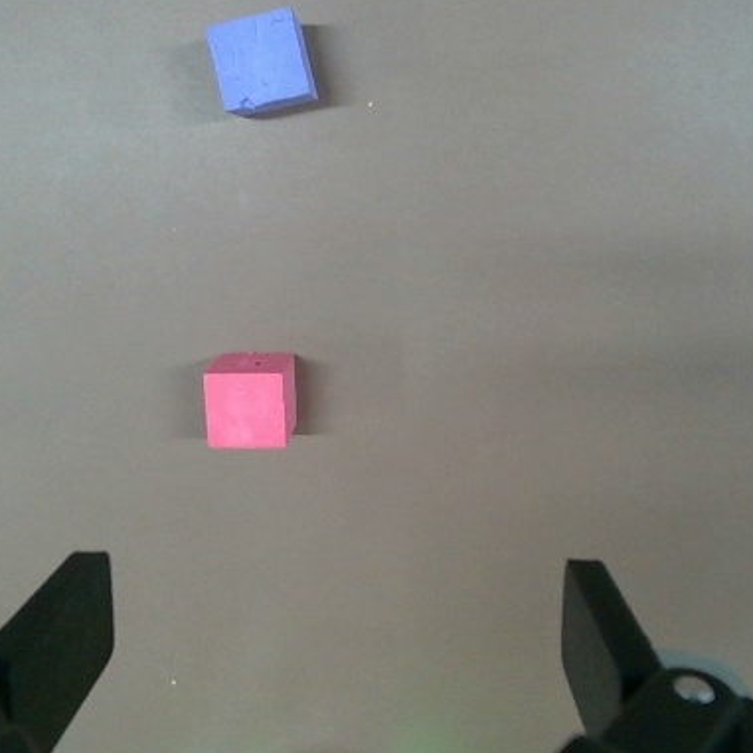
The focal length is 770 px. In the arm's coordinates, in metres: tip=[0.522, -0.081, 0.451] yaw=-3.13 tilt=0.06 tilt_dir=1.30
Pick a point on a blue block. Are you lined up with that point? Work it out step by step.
Blue block: at (259, 48)
Spot straight below the gripper: (384, 307)
Gap right in the picture ≈ -0.080 m
Gap up in the picture ≈ 0.192 m
Picture right, in the arm's axes = (cos(yaw), sin(yaw)) = (cos(-3.13), sin(-3.13)) = (-1.000, -0.012)
Picture up, in the arm's axes = (-sin(yaw), cos(yaw)) = (0.012, -1.000)
Move = gap right * picture right + gap up * picture up = -0.080 * (-1.000, -0.012) + 0.192 * (0.012, -1.000) = (0.082, -0.191) m
New position = tip + move = (0.522, -0.081) + (0.082, -0.191) = (0.604, -0.272) m
Distance to move = sqrt(0.082^2 + (-0.191)^2) = 0.208 m
Lined up (within 0.02 m)? 0.208 >= 0.02, so no
